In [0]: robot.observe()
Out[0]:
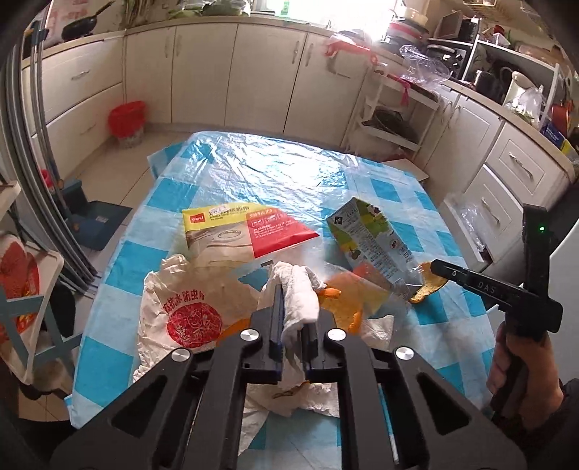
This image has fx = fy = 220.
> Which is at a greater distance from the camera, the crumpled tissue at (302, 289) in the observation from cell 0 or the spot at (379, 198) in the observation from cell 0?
the spot at (379, 198) in the observation from cell 0
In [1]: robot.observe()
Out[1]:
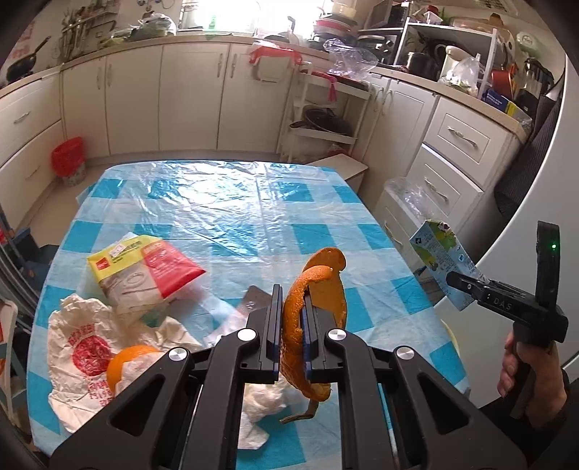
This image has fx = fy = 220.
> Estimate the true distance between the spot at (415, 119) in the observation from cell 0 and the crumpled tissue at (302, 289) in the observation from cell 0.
140.2 centimeters
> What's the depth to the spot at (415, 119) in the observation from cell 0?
104.4 centimeters
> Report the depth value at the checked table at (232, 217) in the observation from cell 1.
30.5 centimeters
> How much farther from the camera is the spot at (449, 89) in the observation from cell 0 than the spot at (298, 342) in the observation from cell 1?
63.7 centimeters
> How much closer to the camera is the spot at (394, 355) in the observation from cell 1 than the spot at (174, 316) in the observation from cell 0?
9.4 centimeters
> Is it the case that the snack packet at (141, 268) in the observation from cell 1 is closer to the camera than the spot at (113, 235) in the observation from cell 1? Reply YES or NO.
YES
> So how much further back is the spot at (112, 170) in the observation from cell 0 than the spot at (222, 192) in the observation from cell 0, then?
60.4 centimeters
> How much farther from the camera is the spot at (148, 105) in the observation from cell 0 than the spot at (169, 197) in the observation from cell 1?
74.6 centimeters
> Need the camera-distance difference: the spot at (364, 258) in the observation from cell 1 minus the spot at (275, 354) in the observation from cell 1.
22.5 centimeters
